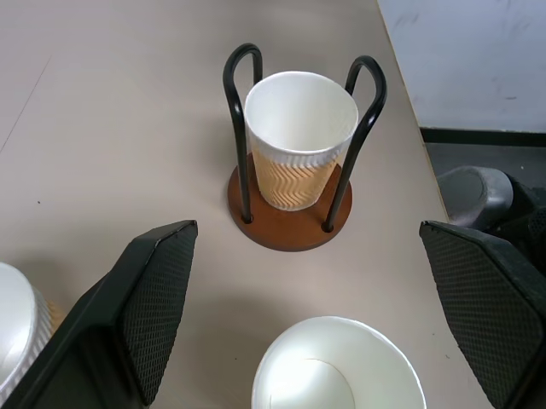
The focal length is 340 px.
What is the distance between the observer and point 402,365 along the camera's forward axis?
15.0 cm

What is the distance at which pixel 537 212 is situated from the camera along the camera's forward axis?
13.72 inches

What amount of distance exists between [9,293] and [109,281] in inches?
6.02

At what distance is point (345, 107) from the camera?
0.727 feet

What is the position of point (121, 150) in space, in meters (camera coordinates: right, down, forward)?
(-0.143, -0.052, 0.314)

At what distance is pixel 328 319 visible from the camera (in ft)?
0.52

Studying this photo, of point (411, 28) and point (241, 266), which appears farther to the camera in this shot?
point (411, 28)

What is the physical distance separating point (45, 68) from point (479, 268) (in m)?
0.45

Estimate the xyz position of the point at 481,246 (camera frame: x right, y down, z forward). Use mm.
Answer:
(47, 9, 75)

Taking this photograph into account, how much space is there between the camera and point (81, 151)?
31.2 cm

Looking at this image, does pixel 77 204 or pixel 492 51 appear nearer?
pixel 77 204

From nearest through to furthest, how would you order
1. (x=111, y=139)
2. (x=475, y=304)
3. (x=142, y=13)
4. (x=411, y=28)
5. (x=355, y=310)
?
(x=475, y=304) < (x=355, y=310) < (x=111, y=139) < (x=142, y=13) < (x=411, y=28)

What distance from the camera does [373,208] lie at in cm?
29.0

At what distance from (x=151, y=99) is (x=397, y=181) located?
0.846 ft

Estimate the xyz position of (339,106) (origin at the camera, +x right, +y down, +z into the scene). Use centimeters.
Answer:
(4.4, -6.8, 22.7)

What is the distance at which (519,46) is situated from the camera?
2.766ft

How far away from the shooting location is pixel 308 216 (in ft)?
0.91

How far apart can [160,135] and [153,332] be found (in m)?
0.28

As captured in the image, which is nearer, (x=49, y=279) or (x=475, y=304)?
(x=475, y=304)

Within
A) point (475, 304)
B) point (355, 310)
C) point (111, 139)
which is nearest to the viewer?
point (475, 304)

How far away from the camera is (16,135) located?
0.32m

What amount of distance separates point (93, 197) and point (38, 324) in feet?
0.48

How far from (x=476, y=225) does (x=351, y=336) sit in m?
0.32
